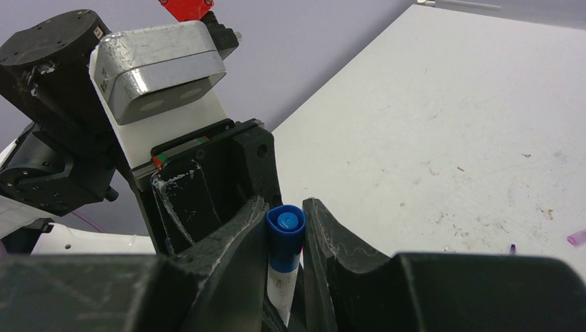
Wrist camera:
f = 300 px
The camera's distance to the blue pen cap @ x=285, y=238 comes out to 122 millimeters.
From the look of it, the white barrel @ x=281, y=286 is 151 millimeters from the camera.
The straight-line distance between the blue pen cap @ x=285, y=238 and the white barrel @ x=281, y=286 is 42 millimeters.
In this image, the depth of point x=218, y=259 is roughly 73 millimeters.
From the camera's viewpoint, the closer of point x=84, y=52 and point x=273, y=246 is point x=273, y=246.
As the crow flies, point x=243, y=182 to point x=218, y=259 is 99 millimeters.
